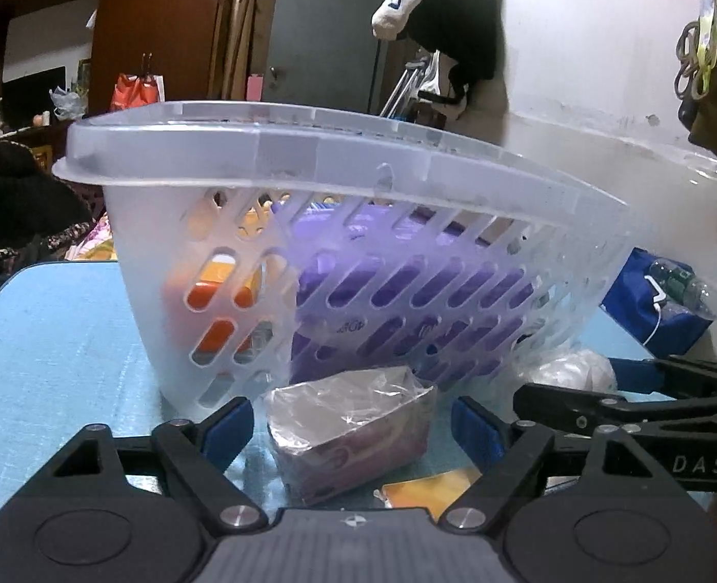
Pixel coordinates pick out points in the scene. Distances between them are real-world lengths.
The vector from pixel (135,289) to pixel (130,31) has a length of 2.458 m.
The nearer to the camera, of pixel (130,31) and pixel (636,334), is pixel (636,334).
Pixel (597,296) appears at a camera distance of 0.180 m.
